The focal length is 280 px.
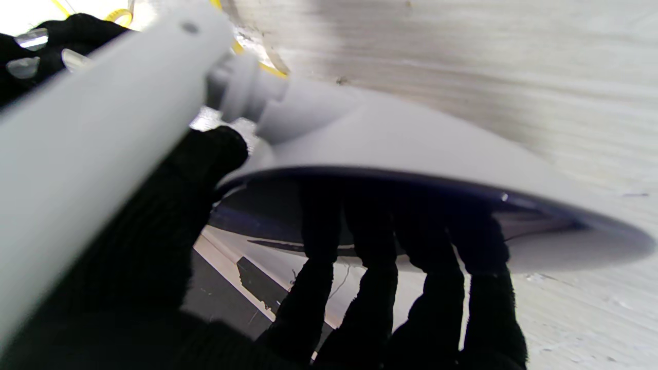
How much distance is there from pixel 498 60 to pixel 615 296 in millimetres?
122

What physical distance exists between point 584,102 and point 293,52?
0.376 feet

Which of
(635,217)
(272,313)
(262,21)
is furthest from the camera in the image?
(272,313)

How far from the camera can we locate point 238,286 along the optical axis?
637 millimetres

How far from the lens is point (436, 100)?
0.111 meters

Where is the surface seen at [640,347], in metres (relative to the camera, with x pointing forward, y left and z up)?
(0.135, -0.155, -0.080)

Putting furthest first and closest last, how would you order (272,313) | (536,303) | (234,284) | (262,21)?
(234,284)
(272,313)
(536,303)
(262,21)

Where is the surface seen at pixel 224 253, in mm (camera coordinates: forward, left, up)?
(688, 253, -161)

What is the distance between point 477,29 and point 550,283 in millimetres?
131

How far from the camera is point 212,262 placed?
69.9cm

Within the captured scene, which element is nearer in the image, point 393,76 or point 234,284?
point 393,76

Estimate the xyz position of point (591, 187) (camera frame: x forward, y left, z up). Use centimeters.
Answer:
(9.9, -9.4, 0.0)

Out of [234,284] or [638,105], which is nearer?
[638,105]

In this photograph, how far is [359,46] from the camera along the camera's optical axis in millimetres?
114

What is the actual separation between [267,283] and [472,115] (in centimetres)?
56.7

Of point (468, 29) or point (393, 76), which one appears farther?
point (393, 76)

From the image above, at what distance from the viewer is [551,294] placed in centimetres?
14.6

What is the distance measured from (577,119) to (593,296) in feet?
0.321

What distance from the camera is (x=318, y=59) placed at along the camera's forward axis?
13.0 centimetres

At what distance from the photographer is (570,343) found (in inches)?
6.51

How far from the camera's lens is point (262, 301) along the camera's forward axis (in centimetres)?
58.6

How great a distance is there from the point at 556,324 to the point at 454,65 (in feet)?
0.536

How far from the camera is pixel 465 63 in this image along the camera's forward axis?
0.095 m
